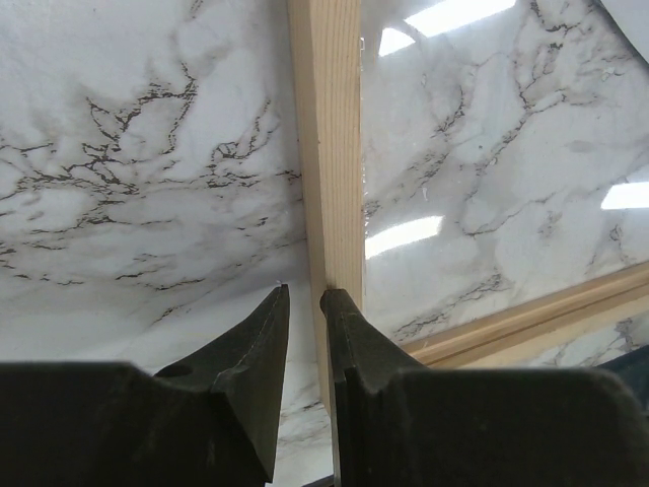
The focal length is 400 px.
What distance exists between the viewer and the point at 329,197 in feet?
0.467

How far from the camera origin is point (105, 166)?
12.1 cm

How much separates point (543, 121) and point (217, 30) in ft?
0.470

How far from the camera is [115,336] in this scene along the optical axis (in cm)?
14.7

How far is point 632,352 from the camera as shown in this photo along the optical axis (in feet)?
1.053

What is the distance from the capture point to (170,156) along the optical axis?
0.127 meters

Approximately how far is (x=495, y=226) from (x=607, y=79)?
82 mm

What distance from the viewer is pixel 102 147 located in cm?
11.9

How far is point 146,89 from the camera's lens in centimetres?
11.6

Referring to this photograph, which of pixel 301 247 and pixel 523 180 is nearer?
pixel 301 247

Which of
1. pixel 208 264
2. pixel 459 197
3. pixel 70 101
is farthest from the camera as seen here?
pixel 459 197

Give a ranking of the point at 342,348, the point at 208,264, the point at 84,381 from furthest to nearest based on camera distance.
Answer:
the point at 208,264 > the point at 342,348 > the point at 84,381

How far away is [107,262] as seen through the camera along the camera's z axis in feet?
0.440

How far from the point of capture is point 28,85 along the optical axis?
0.347 feet

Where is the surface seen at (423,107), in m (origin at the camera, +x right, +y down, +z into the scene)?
(0.037, -0.054, 0.152)

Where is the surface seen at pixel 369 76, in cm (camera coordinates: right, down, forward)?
(1.5, -6.0, 13.9)

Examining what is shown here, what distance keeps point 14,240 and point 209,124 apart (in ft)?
0.229

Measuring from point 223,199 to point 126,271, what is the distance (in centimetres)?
4.2

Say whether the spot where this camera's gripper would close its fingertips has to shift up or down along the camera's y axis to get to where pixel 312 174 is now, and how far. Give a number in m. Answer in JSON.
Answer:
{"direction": "up", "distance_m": 0.045}

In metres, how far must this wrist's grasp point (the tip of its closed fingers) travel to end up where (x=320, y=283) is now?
0.012

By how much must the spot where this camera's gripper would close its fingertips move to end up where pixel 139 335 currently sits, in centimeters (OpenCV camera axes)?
(-6.5, 1.4, 0.2)

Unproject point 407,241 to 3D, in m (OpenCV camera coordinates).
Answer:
(0.036, -0.003, 0.179)

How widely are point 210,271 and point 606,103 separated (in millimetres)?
197

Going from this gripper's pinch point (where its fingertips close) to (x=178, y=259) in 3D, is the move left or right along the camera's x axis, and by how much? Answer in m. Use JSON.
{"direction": "left", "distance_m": 0.047}

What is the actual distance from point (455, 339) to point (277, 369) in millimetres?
148

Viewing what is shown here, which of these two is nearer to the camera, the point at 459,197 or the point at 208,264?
the point at 208,264

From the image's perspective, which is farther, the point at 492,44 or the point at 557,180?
the point at 557,180
